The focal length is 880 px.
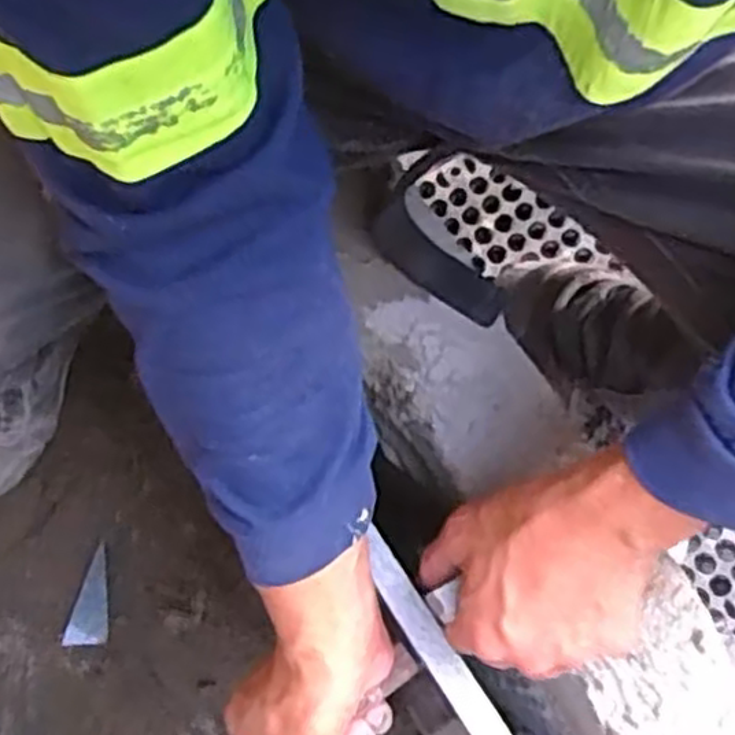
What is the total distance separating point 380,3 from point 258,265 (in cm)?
11.2

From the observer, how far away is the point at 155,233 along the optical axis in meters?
0.318

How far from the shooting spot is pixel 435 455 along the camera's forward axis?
549 millimetres

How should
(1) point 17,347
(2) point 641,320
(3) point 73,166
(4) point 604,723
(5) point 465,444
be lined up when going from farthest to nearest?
(2) point 641,320 > (5) point 465,444 > (4) point 604,723 > (1) point 17,347 > (3) point 73,166

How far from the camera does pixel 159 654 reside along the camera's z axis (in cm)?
83.1

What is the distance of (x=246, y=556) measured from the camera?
42.3 centimetres

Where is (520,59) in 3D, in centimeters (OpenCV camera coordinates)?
(5.3, -10.8, 33.6)

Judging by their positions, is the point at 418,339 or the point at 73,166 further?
the point at 418,339

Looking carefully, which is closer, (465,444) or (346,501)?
(346,501)

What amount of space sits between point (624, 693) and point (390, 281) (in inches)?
11.13

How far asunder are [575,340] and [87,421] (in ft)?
1.642

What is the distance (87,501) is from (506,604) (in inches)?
22.20

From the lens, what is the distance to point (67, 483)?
34.27 inches

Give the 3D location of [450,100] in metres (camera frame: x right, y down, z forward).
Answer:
(0.031, -0.101, 0.357)

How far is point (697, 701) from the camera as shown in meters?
0.493

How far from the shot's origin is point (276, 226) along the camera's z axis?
0.343 meters

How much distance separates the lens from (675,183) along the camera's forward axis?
43.5 centimetres

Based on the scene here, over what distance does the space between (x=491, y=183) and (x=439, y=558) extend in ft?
0.812

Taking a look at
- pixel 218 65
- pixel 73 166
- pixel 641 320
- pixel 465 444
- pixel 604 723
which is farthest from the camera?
pixel 641 320

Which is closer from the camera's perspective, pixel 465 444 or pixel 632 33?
pixel 632 33

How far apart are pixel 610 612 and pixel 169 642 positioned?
1.787 ft

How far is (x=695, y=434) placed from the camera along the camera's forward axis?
0.359m

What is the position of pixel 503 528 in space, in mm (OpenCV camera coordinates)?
(65, 78, 422)
